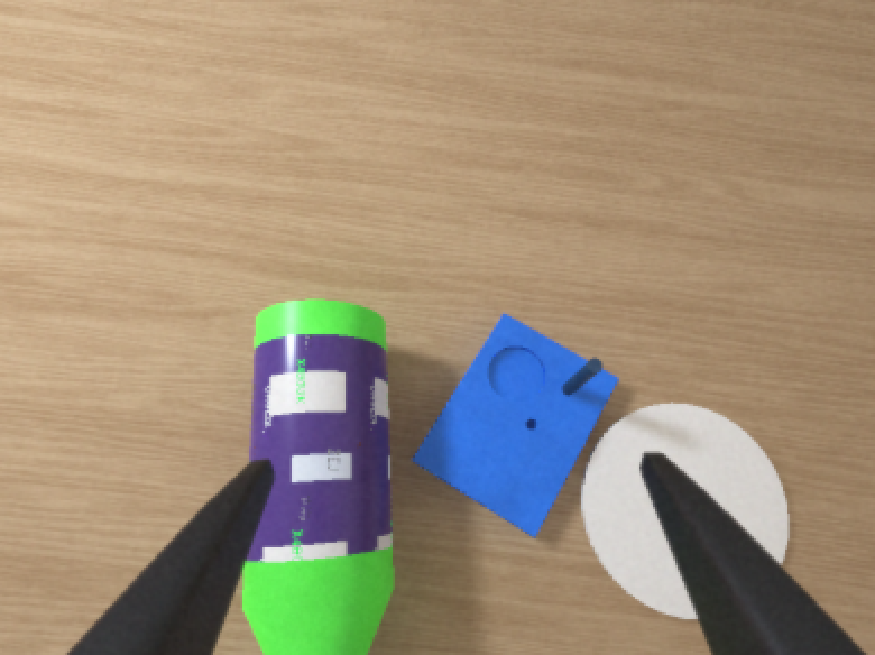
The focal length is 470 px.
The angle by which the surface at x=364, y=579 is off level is 47°.
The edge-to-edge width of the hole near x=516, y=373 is 29 mm.
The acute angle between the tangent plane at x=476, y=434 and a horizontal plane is 0°.
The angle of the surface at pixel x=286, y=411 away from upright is 76°.
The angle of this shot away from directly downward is 20°.
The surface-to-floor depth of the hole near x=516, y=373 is 4 mm.
